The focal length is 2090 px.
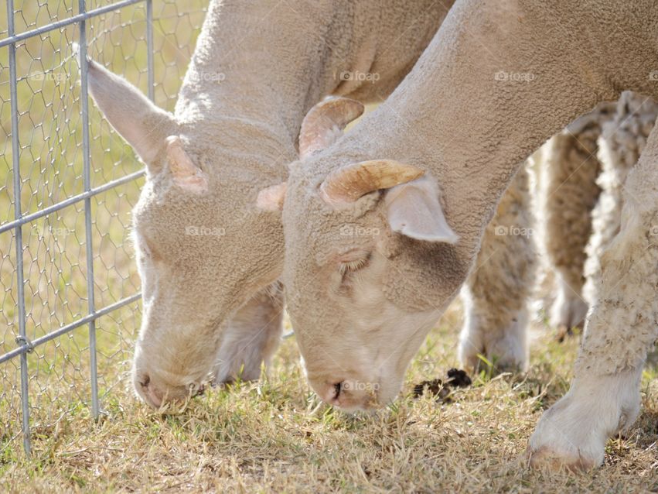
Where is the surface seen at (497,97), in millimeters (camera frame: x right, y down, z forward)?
(576, -511, 7125)

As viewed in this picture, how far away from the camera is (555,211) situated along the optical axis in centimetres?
1115

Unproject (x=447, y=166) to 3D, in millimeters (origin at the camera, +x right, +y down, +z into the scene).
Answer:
(397, -269, 7009)

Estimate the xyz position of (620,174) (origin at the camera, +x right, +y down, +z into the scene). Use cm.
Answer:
(140, -35, 998)

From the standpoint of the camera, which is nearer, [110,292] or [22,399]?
[22,399]

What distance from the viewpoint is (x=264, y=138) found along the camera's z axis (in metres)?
7.41

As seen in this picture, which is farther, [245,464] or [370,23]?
[370,23]

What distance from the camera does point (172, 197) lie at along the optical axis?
7157 mm

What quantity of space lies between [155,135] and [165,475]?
1266mm

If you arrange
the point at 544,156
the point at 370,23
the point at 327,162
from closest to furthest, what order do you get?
the point at 327,162 < the point at 370,23 < the point at 544,156

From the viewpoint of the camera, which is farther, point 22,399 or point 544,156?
point 544,156

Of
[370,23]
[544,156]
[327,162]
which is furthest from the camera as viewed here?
[544,156]

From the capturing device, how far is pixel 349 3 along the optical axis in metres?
8.52

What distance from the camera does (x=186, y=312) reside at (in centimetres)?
738

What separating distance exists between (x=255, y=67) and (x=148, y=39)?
77cm

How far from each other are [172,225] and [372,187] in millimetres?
910

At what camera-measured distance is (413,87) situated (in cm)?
723

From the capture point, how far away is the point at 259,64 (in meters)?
7.91

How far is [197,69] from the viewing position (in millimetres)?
7985

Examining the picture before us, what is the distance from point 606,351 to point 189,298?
1.49 metres

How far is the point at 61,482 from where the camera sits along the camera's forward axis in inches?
266

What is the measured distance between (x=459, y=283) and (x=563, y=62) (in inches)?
33.2

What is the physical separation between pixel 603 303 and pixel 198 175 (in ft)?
4.73
